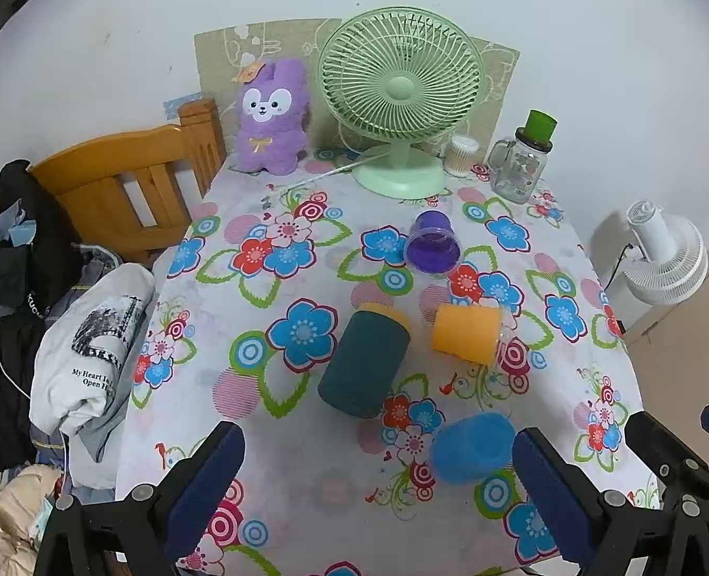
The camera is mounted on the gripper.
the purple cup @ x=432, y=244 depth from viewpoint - 19 in.
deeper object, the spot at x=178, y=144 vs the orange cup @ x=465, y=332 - The spot at x=178, y=144.
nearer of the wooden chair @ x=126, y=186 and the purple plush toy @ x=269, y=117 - The purple plush toy.
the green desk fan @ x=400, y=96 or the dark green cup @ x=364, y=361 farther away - The green desk fan.
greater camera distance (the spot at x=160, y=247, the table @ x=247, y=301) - The spot at x=160, y=247.
